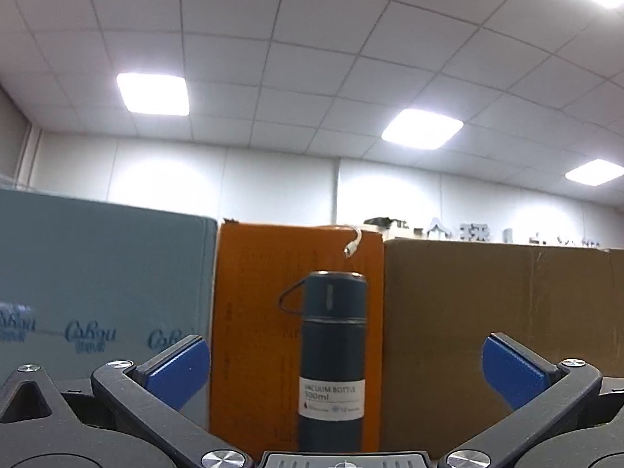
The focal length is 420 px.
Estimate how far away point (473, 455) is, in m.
0.063
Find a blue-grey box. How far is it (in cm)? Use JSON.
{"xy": [49, 294], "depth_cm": 32.6}
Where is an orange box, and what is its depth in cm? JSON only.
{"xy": [262, 333], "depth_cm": 43.8}
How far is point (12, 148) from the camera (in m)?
2.830
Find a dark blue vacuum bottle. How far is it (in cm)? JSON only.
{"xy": [332, 372], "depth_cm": 38.1}
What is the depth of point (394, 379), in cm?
47.3
